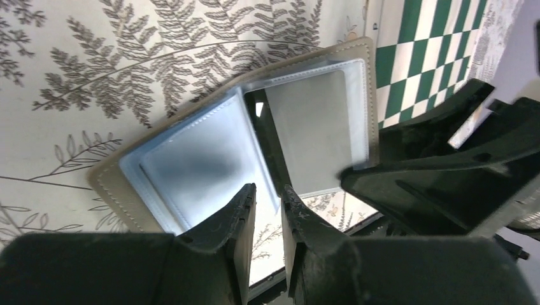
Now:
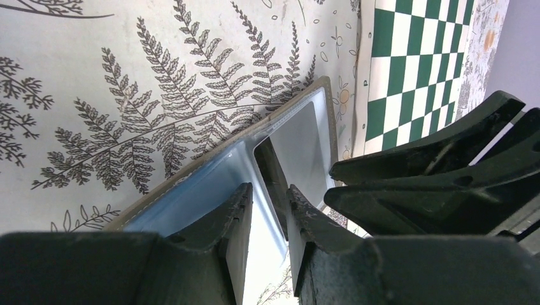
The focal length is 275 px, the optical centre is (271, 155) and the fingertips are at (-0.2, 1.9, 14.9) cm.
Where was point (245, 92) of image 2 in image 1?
[247, 26]
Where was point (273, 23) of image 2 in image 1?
out of view
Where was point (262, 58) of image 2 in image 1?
out of view
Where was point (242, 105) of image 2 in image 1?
[244, 39]
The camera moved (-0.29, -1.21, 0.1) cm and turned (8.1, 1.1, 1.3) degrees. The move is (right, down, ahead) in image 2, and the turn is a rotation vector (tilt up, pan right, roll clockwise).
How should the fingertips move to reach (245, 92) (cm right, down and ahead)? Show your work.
In image 1: (247, 26)
Lens distortion: small
Without the rotation = (247, 26) rotated by (-8.1, -1.1, -1.3) degrees = (241, 71)
Disparity in y = 71 − 92 = -21 px
Pixels from centre = 71 − 155 = -84 px
Depth = (focal length × move down − pixels from centre × move ahead) ÷ disparity = (275 × (-1.21) − (-84) × 0.1) ÷ (-21) = (-332.75 − (-8.4)) ÷ (-21) = -324.35 ÷ (-21) = 15.4 cm
Right of the camera = (x − centre x) × depth ÷ focal length = (245 − 271) × 15.4 ÷ 275 = -1.5 cm
Down from the camera = (y − centre y) × depth ÷ focal length = (92 − 155) × 15.4 ÷ 275 = -3.5 cm
Offset = (right, down, depth) − fingertips = (-1.5, -3.5, 15.4) − (-0.2, 1.9, 14.9) = (-1.3, -5.4, 0.5) cm
Between the fingers? no
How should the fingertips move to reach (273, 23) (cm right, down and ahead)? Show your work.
In image 1: out of view, so can't triangulate
Estimated depth ≈ 15.0 cm
Right of the camera = (x − centre x) × depth ÷ focal length = (273 − 271) × 15.0 ÷ 275 = 0.1 cm
Down from the camera = (y − centre y) × depth ÷ focal length = (23 − 155) × 15.0 ÷ 275 = -7.2 cm
Offset = (right, down, depth) − fingertips = (0.1, -7.2, 15.0) − (-0.2, 1.9, 14.9) = (0.3, -9.1, 0.1) cm
Between the fingers? no
